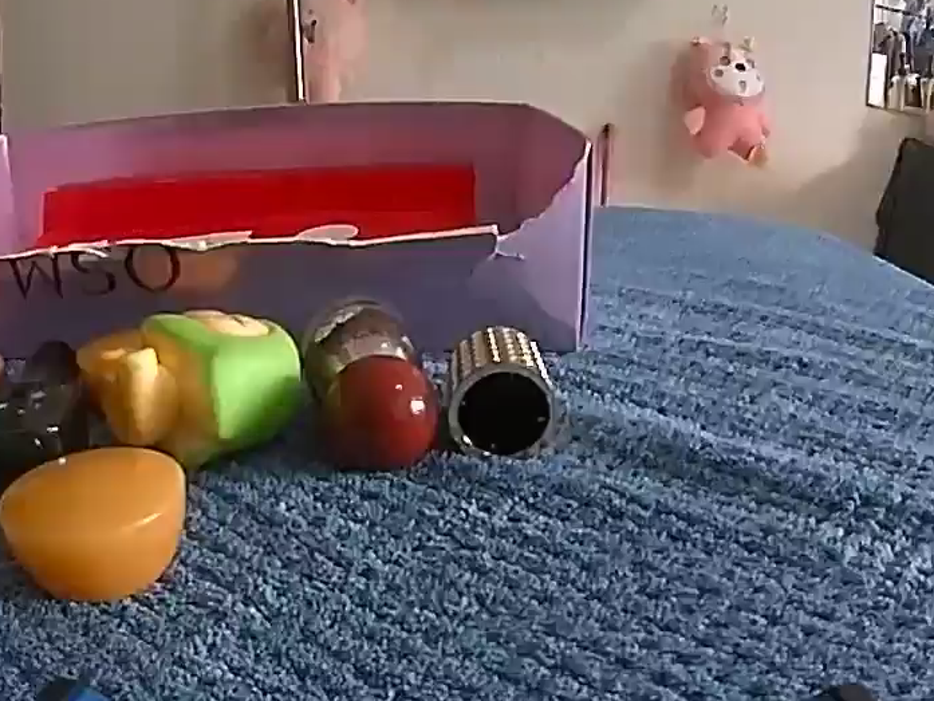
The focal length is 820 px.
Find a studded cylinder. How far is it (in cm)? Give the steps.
Location: (504, 392)
Endpoints: (444, 391), (554, 391)
Span in the image = 554 - 444 = 110 px
Actual span: about 2.5 cm
Depth = focal length * actual span / span in the image = 820 * 2.5 / 110 = 18.6 cm
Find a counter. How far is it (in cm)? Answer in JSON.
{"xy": [588, 599], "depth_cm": 14.2}
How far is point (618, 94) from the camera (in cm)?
139.3
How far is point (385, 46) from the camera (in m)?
1.350
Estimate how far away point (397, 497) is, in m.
0.175
